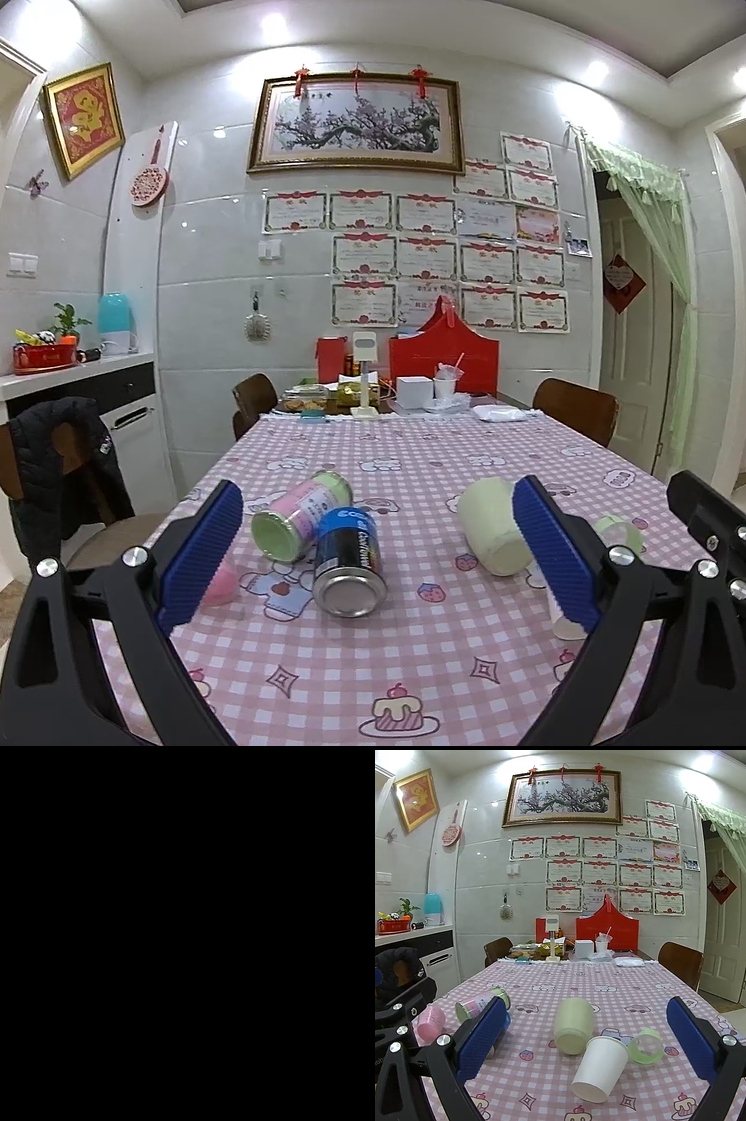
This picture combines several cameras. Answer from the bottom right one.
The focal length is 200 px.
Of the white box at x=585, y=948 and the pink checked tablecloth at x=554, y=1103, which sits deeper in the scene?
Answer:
the white box
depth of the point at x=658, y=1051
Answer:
approx. 0.27 m
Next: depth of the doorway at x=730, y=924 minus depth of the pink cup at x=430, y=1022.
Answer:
approx. 1.38 m
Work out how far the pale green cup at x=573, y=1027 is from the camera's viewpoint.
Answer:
approx. 0.32 m
